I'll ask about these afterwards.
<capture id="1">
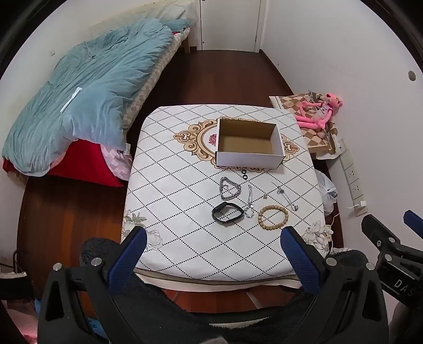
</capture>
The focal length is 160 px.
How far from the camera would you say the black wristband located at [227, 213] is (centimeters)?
40.0 centimeters.
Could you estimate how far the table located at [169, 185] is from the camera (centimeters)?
43.3 centimeters.
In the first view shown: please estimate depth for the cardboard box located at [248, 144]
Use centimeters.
49.0 centimeters.
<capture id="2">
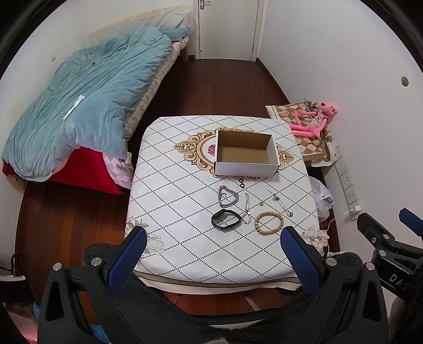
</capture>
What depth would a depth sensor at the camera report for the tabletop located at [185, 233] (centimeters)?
40.1 centimeters.
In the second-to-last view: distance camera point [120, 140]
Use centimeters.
49.4 centimeters.
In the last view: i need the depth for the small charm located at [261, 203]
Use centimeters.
44.2 centimeters.
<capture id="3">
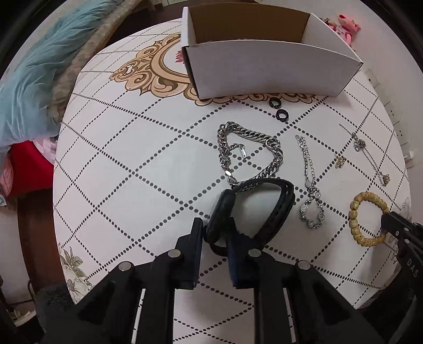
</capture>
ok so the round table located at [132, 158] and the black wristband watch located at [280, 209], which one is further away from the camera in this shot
The round table.
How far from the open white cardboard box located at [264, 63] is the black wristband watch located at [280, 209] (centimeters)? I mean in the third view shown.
12.3 centimeters.
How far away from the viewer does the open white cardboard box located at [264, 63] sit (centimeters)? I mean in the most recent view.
10.9 centimeters.
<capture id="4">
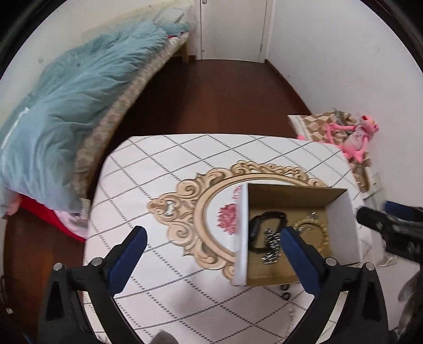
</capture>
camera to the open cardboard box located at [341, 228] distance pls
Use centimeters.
19.3 centimeters.
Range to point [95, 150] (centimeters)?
36.8 centimeters.
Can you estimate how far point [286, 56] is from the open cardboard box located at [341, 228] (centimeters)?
175.7 centimeters.
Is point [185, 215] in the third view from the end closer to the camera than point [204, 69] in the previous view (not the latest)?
Nope.
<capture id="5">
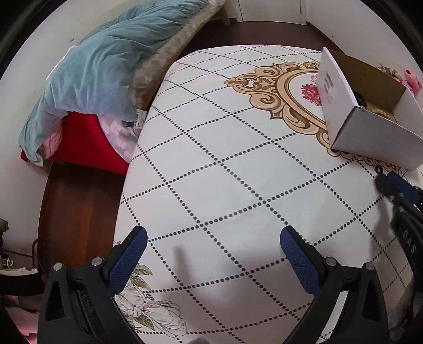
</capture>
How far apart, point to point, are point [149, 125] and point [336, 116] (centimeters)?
24.6 centimeters.
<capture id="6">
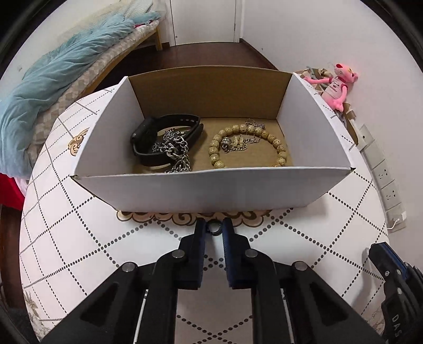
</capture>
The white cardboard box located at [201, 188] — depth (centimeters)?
8.8 centimeters.
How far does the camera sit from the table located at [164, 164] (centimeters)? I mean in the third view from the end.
29.7 centimeters.
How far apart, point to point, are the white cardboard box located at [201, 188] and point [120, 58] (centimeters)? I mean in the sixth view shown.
108.7 centimeters.
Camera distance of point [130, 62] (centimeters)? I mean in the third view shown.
19.0 centimeters.
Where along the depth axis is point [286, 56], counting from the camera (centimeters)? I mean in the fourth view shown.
117.4 centimeters.
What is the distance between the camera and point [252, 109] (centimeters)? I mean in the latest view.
17.5 centimeters.
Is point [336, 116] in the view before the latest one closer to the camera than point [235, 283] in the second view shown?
Yep.
